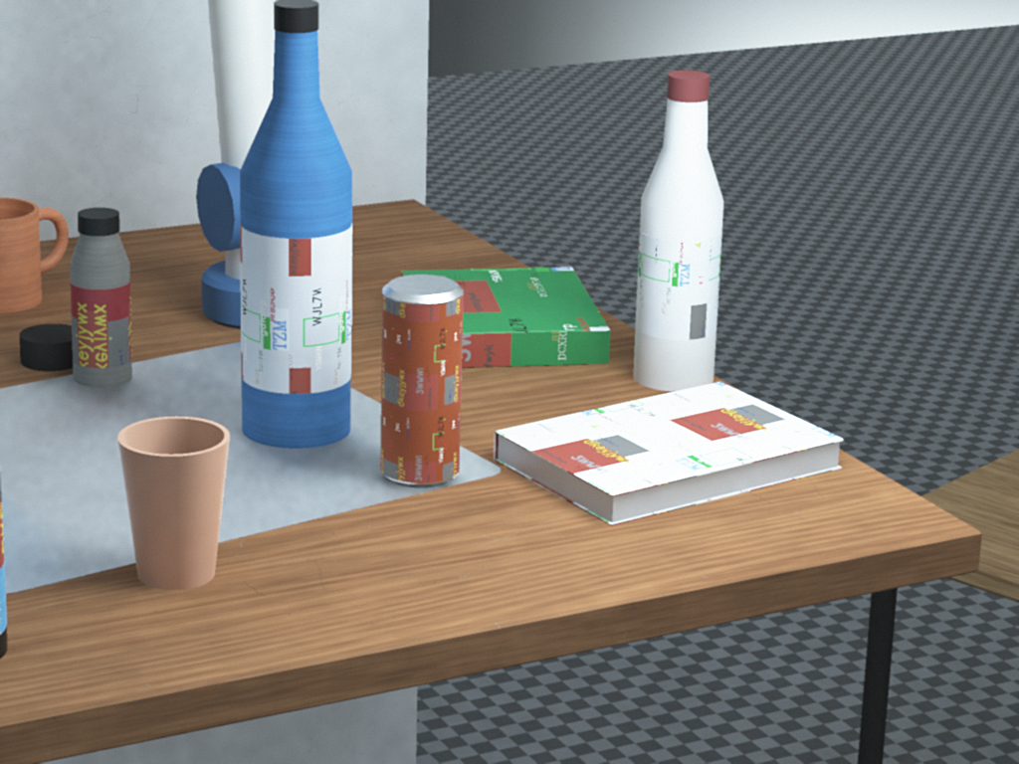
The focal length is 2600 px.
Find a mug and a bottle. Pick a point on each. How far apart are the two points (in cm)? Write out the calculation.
Mug: pixel (25, 252), depth ≈ 203.7 cm
Bottle: pixel (296, 254), depth ≈ 173.6 cm
Gap across the image ≈ 23.8 cm
Depth gap = 203.7 − 173.6 = 30.1 cm
Straight-line distance = √(gap across the image² + depth gap²) = √(23.8² + 30.1²) = 38.4 cm
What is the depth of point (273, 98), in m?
1.733
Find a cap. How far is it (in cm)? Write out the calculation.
Position in the image: (47, 347)
Edges: (20, 347), (72, 347)
Span in pixels = 72 − 20 = 52 px
Actual span ≈ 3.8 cm
Distance = focal length × actual span ÷ span in pixels = 2600 × 3.8 ÷ 52 = 190.0 cm
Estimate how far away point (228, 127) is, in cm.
199.5
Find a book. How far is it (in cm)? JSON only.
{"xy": [666, 452], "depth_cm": 173.7}
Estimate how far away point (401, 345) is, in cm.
168.7
